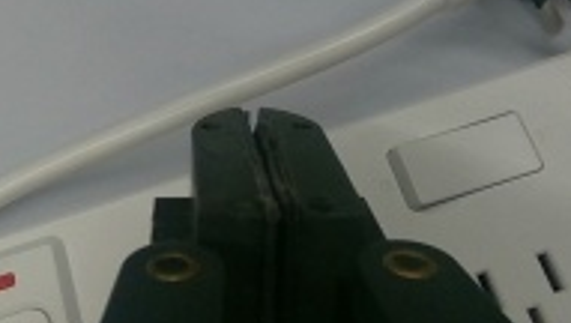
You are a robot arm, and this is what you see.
Question: From the camera's point of view, is the spot at pixel [52, 64] more than 0.11 metres away?
Answer: yes

Question: Estimate the camera's range to the spot at pixel [485, 237]. In m, please. Just the number.
Answer: 0.140

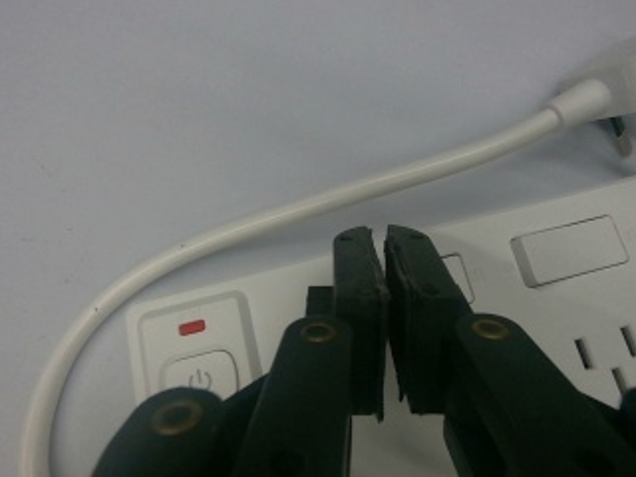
Question: From the camera's point of view, is the power strip seen at [555, 299] more than 0.072 metres away?
Answer: yes

Question: Estimate the camera's range to the spot at pixel [426, 267]. In m, please. Just the number.
Answer: 0.081

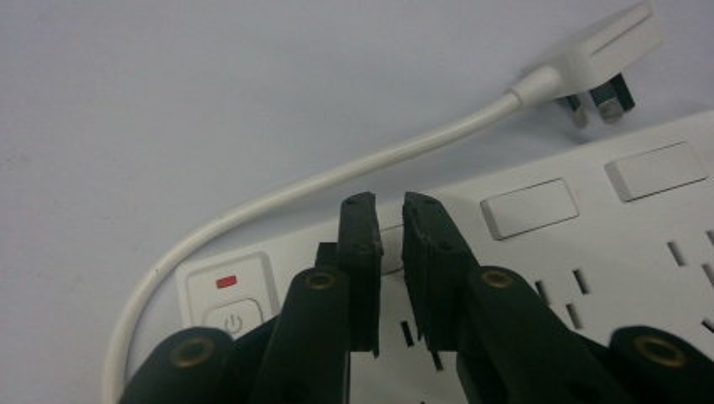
Question: From the camera's point of view, is the plug seen at [593, 58] more than 0.057 metres away?
Answer: yes

Question: Estimate the camera's range to the rocker switch seen at [529, 207]. In m, please. Just the number.
Answer: 0.120

